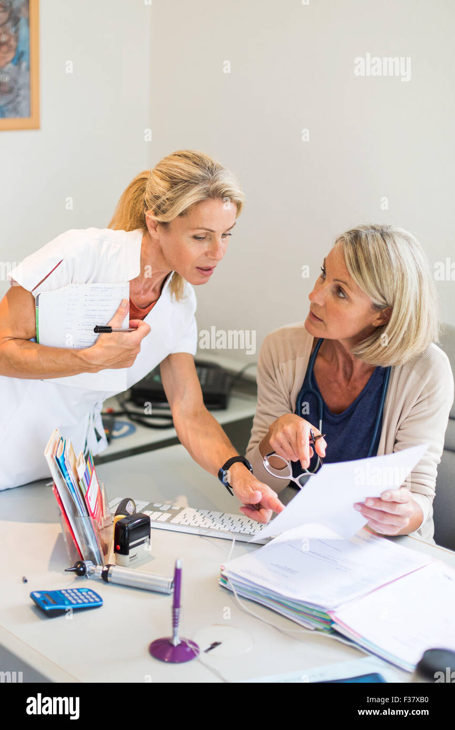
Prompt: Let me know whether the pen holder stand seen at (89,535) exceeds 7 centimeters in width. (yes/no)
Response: Yes.

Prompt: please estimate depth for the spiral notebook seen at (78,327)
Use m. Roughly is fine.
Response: The spiral notebook seen at (78,327) sits 1.79 meters from the camera.

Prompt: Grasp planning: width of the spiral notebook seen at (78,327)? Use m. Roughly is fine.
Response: For the spiral notebook seen at (78,327), the width is 0.18 meters.

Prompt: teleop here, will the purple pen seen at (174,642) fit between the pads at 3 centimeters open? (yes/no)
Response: No.

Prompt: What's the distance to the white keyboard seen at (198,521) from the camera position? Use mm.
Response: The white keyboard seen at (198,521) appears at a camera distance of 1780 millimeters.

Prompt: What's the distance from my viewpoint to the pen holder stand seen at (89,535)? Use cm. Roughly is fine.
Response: Measured from the camera, the pen holder stand seen at (89,535) is 160 centimeters away.

